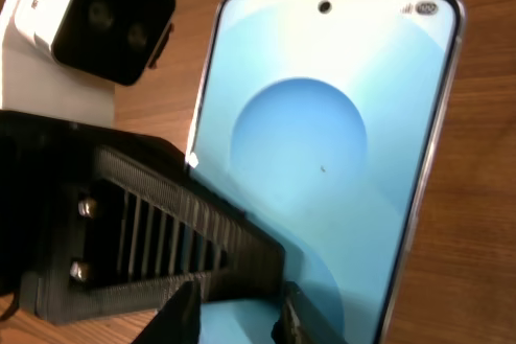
By how much should the gripper move forward to bring its tips level with the phone located at column 331, row 64 in mm? 29 mm
is the phone located at column 331, row 64 left of the jaws
(Y/N) N
